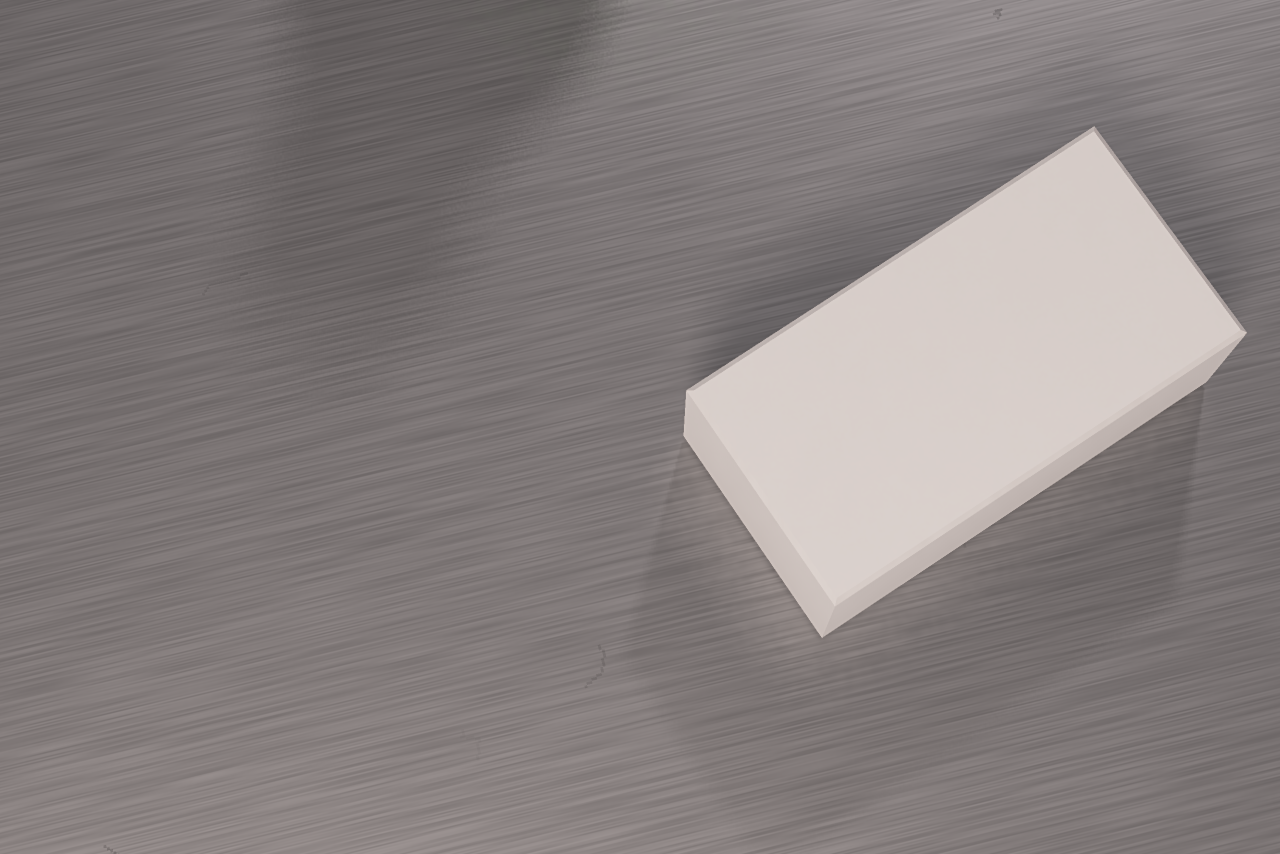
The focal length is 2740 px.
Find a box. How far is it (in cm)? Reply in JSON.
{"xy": [958, 380], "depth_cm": 40.6}
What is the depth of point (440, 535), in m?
0.43
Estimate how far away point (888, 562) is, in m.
0.40
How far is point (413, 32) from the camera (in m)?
0.45
